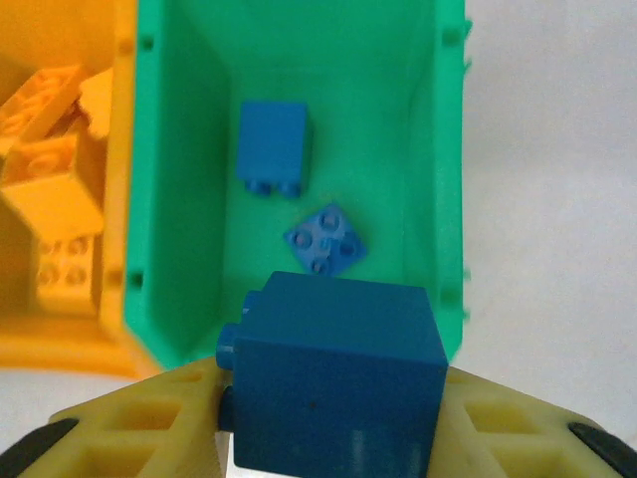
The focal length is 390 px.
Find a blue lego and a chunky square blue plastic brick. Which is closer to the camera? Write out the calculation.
Blue lego: at (336, 360), depth ≈ 6.9 cm
Chunky square blue plastic brick: at (325, 244), depth ≈ 19.1 cm
Comparison: 6.9 < 19.1
Closer to the camera: blue lego
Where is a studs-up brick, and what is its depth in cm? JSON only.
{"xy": [52, 181], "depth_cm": 17.1}
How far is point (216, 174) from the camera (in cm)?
20.3
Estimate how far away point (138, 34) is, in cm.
14.7
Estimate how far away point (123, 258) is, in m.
0.14
